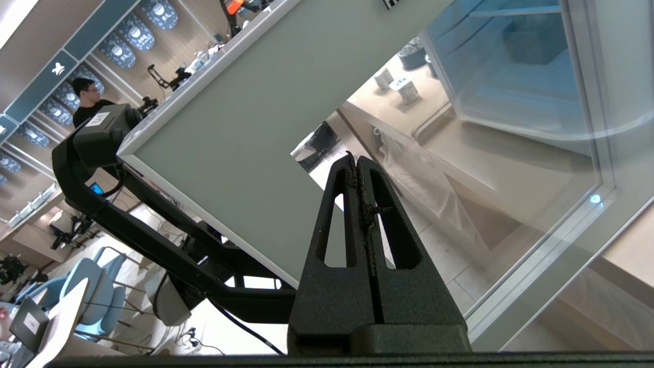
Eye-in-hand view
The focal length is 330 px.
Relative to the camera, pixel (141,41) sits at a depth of 3.815 m.
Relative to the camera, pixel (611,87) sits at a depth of 0.336 m.
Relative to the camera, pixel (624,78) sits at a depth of 0.330 m.
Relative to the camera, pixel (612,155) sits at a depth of 0.398 m.
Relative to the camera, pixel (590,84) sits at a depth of 0.349 m.
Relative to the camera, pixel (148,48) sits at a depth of 3.872 m.
